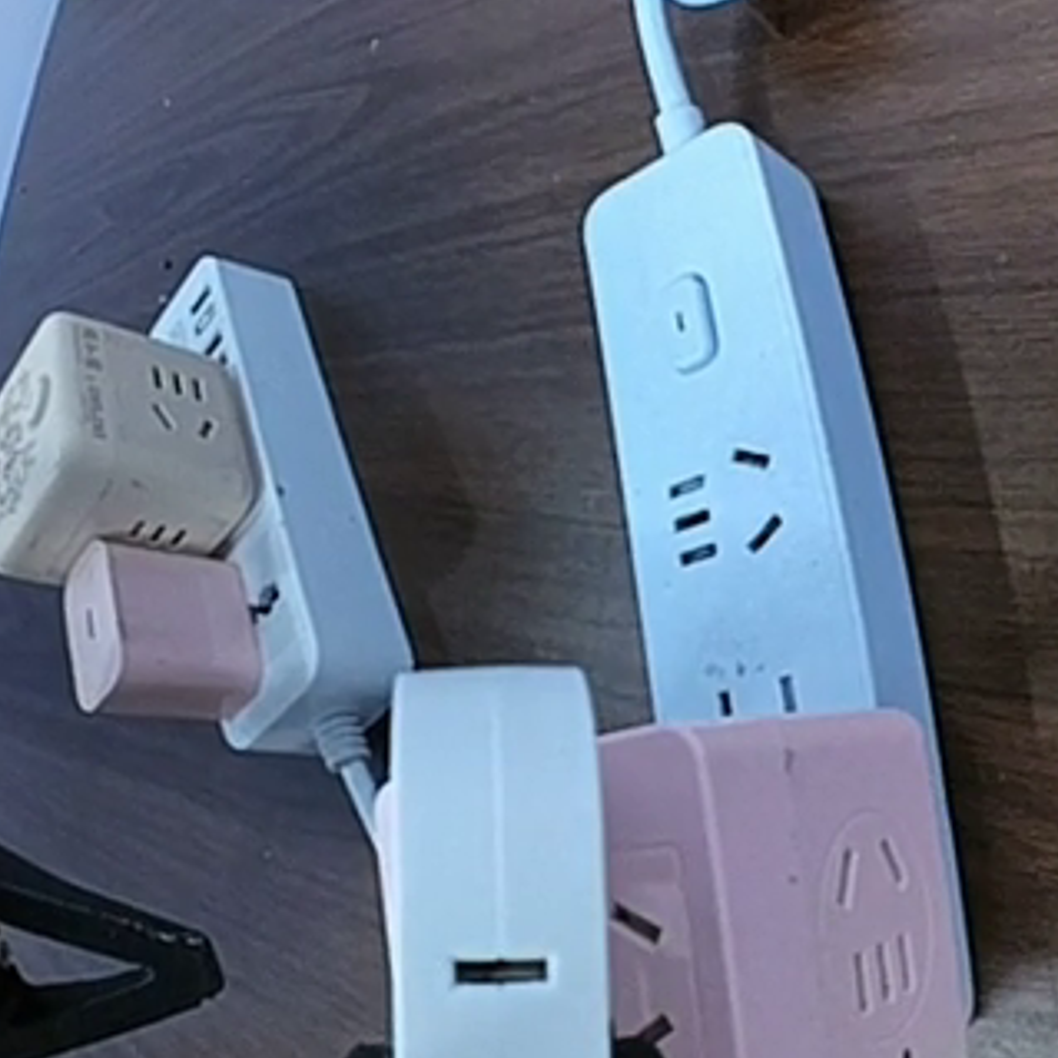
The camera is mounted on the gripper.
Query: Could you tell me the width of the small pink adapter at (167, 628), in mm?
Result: My estimate is 50 mm.
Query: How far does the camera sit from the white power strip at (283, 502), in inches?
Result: The depth is 11.7 in.
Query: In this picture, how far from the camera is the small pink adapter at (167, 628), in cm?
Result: Maybe 27.4 cm.
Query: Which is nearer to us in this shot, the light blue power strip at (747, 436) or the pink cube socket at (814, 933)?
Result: Looks like the pink cube socket.
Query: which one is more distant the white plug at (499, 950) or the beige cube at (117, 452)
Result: The farther one is the beige cube.
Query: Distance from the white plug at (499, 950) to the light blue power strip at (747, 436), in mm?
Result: Close to 130 mm.
